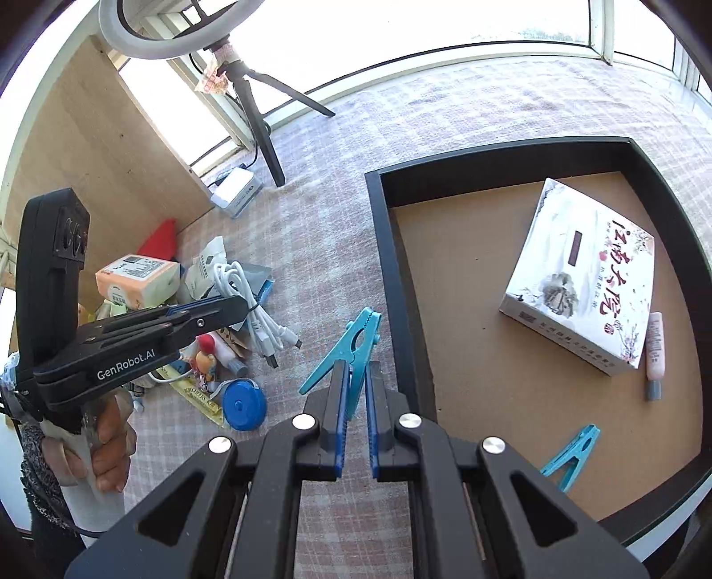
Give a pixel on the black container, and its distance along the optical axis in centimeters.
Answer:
(392, 276), 18.2 centimeters

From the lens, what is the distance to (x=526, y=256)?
16.3 centimetres

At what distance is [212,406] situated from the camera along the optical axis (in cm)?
24.0

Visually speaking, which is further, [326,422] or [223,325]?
[223,325]

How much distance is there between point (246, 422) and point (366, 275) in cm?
17.4

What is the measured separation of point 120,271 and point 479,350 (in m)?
0.42

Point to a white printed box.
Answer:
[583,276]

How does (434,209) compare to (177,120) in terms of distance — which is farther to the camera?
(177,120)

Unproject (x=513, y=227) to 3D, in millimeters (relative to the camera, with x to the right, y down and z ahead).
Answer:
(139, -61, 210)

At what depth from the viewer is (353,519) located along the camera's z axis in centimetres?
16.8

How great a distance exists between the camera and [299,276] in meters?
0.27

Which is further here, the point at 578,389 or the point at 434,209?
the point at 434,209

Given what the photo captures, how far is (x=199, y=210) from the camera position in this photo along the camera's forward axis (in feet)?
1.25

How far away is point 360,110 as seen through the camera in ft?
1.16

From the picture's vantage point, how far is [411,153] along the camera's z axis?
0.28 meters

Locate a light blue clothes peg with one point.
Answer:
(356,332)

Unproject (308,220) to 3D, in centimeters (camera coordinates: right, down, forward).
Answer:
(-5.4, -8.5, 29.5)

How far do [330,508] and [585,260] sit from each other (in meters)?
0.28

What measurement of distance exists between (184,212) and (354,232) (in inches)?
12.29

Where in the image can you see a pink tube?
(655, 348)

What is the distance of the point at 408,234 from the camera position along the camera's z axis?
0.24 metres
